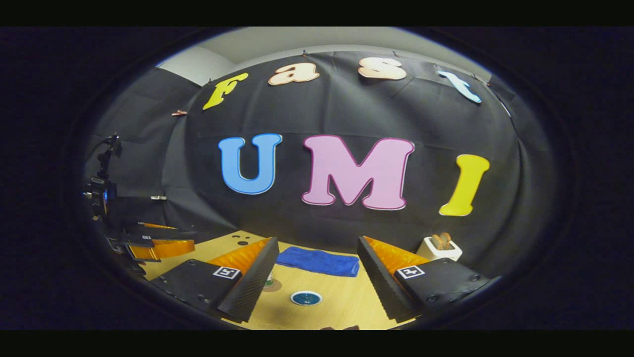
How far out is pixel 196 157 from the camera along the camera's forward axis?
0.54m

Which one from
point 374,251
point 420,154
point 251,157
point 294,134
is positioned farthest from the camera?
point 251,157

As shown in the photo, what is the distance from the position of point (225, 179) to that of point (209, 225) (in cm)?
36.1

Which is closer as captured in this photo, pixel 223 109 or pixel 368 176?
pixel 368 176

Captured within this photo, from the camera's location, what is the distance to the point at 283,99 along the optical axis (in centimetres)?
47.8

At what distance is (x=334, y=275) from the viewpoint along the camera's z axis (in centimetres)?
48.6

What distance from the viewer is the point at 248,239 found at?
26.66 inches

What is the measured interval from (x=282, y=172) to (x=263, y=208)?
199mm

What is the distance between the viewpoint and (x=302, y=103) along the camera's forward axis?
0.47 metres

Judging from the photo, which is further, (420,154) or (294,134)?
(294,134)

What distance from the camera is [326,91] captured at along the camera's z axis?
434mm

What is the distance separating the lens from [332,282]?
1.463 feet

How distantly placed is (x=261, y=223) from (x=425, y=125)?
0.81 m

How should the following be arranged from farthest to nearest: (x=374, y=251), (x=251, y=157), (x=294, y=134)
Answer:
1. (x=251, y=157)
2. (x=294, y=134)
3. (x=374, y=251)

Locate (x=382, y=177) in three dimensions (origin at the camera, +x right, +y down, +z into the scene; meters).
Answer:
(0.208, -0.046, 0.450)

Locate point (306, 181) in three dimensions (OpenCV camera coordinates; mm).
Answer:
(-36, -36, 519)

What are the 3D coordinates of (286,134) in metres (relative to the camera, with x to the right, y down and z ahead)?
(-0.112, -0.232, 0.503)

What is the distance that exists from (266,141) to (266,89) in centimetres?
30.5

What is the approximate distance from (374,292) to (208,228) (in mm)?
913

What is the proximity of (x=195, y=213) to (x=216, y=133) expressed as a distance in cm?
52.7

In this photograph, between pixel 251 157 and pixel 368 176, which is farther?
pixel 251 157

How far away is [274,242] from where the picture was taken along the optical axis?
0.13 m

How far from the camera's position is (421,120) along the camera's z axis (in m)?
0.37
